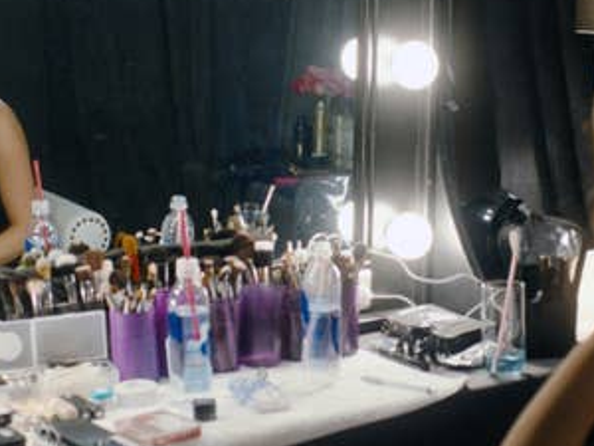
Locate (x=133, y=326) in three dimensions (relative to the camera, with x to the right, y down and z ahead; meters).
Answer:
(-0.27, 0.17, 1.80)

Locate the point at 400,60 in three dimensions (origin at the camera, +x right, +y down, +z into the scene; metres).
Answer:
(0.21, -0.33, 2.19)

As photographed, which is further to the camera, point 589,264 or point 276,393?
point 589,264

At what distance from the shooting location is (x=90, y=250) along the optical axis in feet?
6.16

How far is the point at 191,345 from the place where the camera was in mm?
1779

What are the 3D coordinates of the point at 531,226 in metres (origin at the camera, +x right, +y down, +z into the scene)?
(0.44, 0.01, 1.97)

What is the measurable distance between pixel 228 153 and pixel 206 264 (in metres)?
0.22

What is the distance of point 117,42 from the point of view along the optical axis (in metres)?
1.88

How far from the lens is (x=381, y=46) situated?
2.18 meters

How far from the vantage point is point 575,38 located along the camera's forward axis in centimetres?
229

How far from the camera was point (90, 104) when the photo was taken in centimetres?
187

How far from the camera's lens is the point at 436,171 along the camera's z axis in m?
2.26

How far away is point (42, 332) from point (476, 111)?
40.4 inches

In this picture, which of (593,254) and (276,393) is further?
(593,254)

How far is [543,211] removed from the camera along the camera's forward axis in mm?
2336

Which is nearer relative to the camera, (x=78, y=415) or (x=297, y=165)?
(x=78, y=415)

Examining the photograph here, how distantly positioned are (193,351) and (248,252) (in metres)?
0.28

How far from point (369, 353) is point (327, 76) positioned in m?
0.56

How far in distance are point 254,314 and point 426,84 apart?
0.65m

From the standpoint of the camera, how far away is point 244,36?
2.01 m

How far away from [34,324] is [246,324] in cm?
36
